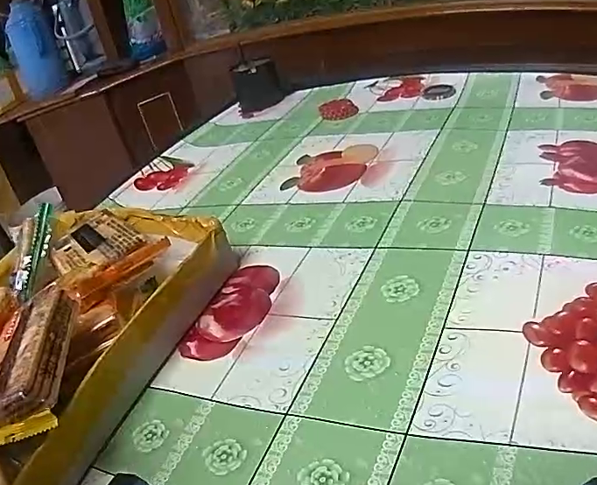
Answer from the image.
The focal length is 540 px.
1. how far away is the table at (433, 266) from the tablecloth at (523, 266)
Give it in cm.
Roughly 5.3 cm in a straight line.
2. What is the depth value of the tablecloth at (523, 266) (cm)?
That's 28.8 cm.
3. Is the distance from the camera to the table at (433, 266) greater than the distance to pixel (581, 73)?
No
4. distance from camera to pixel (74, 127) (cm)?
154.2 cm from the camera.
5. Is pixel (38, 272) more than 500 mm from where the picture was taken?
No
